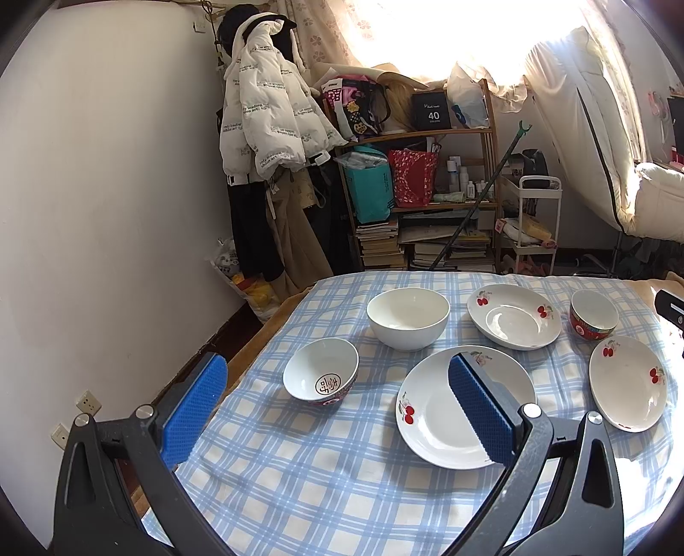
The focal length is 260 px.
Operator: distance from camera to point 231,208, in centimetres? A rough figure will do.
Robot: About 103 cm
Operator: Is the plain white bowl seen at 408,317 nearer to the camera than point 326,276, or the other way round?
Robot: The plain white bowl seen at 408,317
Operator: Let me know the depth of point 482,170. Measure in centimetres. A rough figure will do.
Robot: About 106 cm
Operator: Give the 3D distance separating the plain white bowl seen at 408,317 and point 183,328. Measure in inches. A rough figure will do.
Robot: About 39 in
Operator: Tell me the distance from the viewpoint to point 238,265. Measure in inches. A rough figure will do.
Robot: About 43 in
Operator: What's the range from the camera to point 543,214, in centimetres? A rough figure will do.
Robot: About 107 cm
